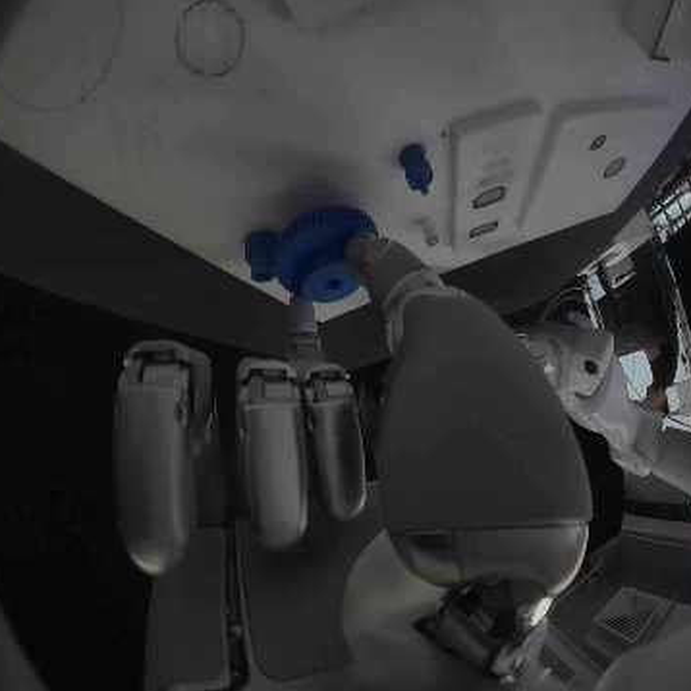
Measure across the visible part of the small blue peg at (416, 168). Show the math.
Actual span ≈ 2.2 cm
Opposite edges: (409, 146), (425, 193)
Span in pixels = √((425 − 409)² + (193 − 146)²) = 50 px
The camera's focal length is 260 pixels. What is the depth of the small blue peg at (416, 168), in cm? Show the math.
Distance from the camera = focal length × actual span / span in pixels = 260 × 2.2 / 50 = 11.4 cm
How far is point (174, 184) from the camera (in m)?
0.09
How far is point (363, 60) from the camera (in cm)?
7.4
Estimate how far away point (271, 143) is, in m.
0.10
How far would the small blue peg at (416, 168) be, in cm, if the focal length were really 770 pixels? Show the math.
Distance from the camera = focal length × actual span / span in pixels = 770 × 2.2 / 50 = 33.9 cm
